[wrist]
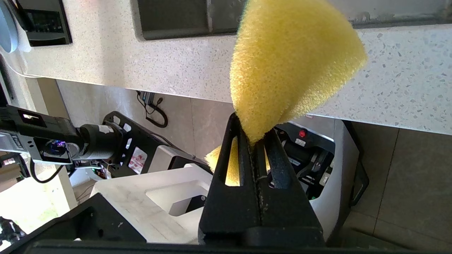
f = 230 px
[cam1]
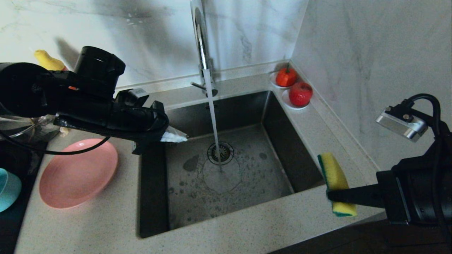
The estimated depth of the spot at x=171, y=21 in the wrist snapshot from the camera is 495 mm.
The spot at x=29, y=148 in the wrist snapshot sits 414 mm from the camera.
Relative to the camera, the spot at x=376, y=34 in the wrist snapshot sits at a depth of 230 mm.
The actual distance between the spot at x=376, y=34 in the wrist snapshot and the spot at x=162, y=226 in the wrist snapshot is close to 308 mm.
